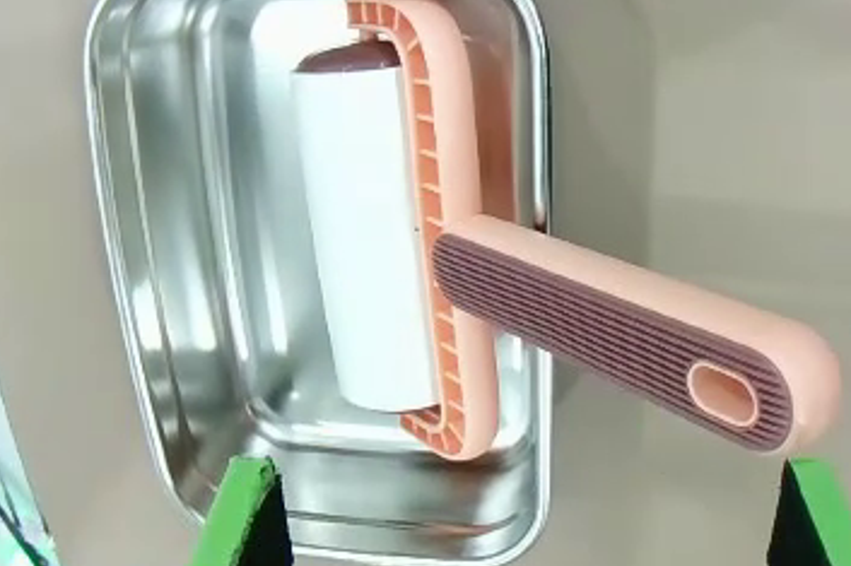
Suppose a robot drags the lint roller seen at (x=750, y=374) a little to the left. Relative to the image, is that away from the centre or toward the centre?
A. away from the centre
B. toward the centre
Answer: B.
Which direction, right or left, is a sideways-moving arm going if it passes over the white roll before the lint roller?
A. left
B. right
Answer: B.
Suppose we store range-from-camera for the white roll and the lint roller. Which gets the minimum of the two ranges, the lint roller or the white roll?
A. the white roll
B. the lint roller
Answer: B.
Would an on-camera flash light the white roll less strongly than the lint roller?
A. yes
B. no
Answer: A.
